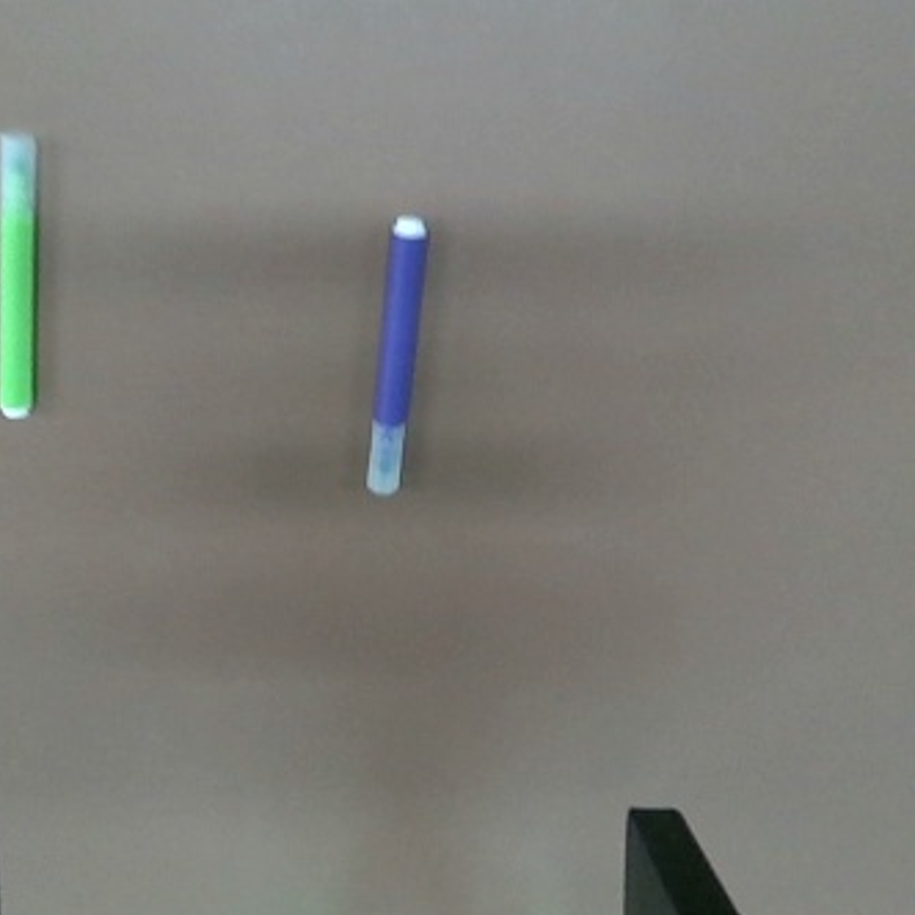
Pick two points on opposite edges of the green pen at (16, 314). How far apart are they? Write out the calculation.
True span ≈ 13.4 cm
Edges: (16, 133), (16, 417)
Apparent span = 417 - 133 = 284 px
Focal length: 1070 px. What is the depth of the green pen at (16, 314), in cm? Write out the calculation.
Depth = focal length · true span / apparent span = 1070 · 13.4 / 284 = 50.5 cm
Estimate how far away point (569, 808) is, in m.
0.592
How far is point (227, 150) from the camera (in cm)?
47.1
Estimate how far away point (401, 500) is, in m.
0.528
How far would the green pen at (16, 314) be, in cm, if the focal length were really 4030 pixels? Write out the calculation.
Depth = focal length · true span / apparent span = 4030 · 13.4 / 284 = 190.1 cm
